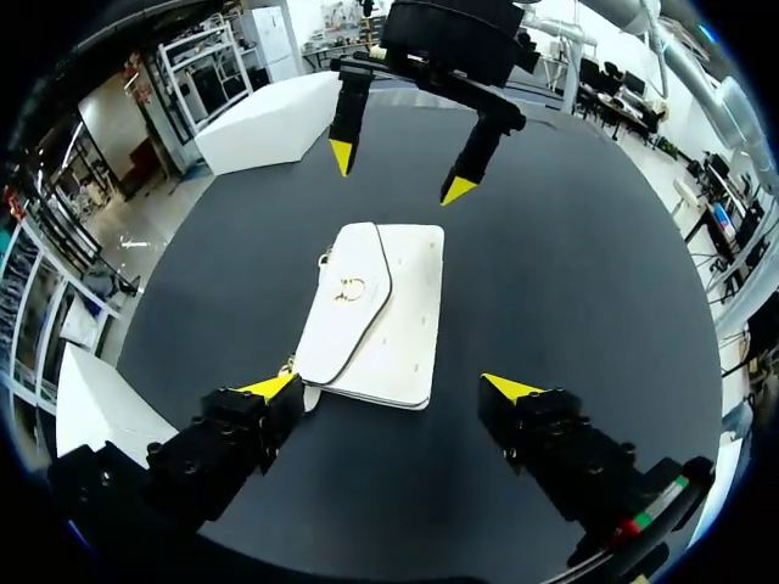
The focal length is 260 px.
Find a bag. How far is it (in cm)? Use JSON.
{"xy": [366, 347], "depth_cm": 23.2}
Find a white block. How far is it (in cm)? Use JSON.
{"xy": [269, 128], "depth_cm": 44.7}
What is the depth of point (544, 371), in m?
0.255
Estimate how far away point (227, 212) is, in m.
0.466
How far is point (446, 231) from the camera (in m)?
0.373
